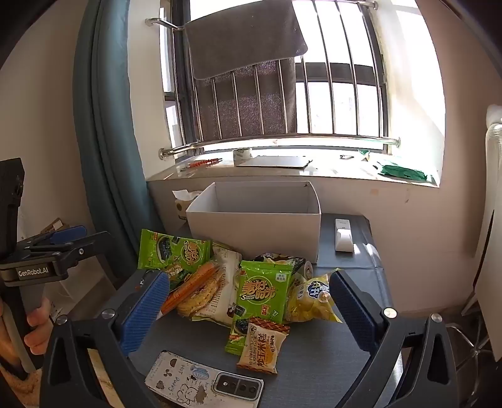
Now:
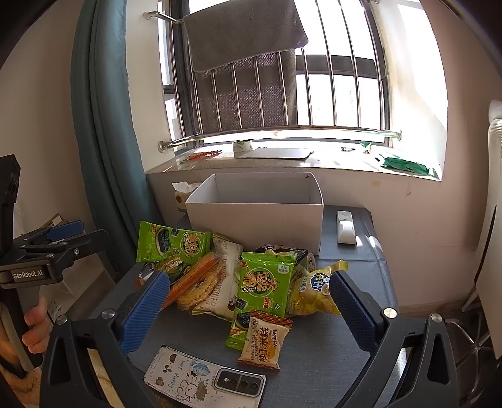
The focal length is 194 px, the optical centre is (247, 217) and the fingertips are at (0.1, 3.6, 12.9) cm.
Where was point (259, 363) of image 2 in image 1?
[257, 368]
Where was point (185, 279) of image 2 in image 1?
[186, 287]
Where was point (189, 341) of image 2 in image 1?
[189, 346]
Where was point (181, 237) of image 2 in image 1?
[181, 245]
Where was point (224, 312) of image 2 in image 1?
[224, 319]
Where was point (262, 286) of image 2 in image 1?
[260, 294]
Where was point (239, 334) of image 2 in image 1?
[238, 339]
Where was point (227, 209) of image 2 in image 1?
[227, 218]
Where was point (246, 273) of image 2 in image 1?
[245, 281]
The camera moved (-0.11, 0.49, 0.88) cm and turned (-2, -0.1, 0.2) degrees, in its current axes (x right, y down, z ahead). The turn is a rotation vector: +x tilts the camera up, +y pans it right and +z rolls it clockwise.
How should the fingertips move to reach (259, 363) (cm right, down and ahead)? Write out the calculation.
In image 1: (257, 368)
Lens distortion: too large to triangulate
Depth by eye ≈ 19.7 cm
Right of the camera ≈ 1.6 cm
Down from the camera ≈ 19.0 cm
From the fingertips = (right, down, depth) − fingertips = (1.6, 19.0, 19.7) − (0.1, 3.6, 12.9) = (1.5, 15.4, 6.8) cm
Between the fingers? no
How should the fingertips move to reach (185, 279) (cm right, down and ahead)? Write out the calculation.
In image 1: (186, 287)
Lens distortion: small
Without the rotation = (186, 287) rotated by (2, 0.1, -0.2) degrees = (187, 280)
Parallax in x = 187 − 185 = 2 px, too small to triangulate
Depth by eye ≈ 29.2 cm
Right of the camera ≈ -10.0 cm
Down from the camera ≈ 10.2 cm
From the fingertips = (right, down, depth) − fingertips = (-10.0, 10.2, 29.2) − (0.1, 3.6, 12.9) = (-10.1, 6.6, 16.3) cm
Between the fingers? no
